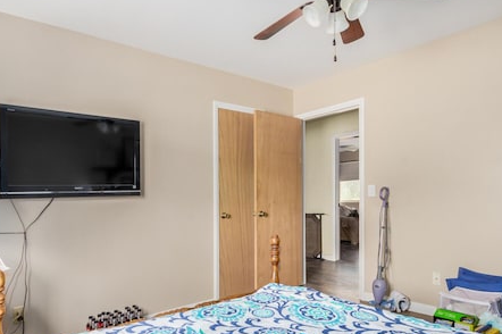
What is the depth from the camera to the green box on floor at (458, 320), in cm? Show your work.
Opposite edges: (433, 314), (478, 324)
Physical size across the view ≈ 33.0 cm
Size in the image = √((478 − 433)² + (324 − 314)²) = 46 px
Focal length ≈ 350 px
Depth = focal length × physical size / size in the image = 350 × 33.0 / 46 = 251.1 cm
